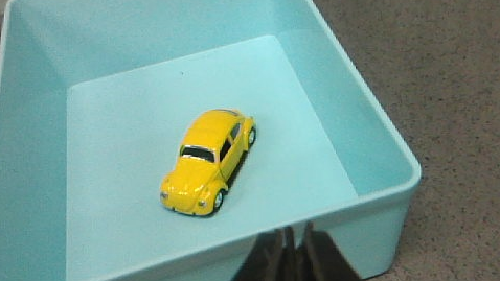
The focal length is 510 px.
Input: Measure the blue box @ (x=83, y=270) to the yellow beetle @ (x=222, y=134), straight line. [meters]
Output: about 0.138 m
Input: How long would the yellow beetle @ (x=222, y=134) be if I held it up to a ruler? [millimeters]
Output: about 92 mm
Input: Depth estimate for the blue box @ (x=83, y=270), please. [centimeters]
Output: about 36.6 cm
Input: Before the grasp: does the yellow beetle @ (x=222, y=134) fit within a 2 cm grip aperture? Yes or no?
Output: no
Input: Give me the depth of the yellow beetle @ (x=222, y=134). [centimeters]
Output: about 39.2 cm
